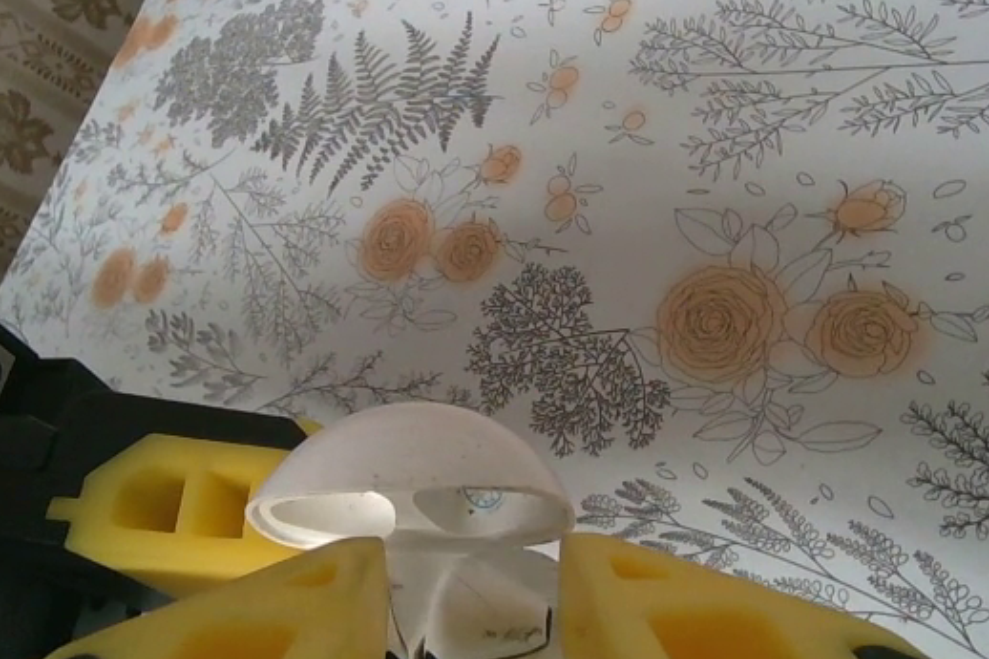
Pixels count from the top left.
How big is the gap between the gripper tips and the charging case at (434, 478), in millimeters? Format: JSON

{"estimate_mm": 12}

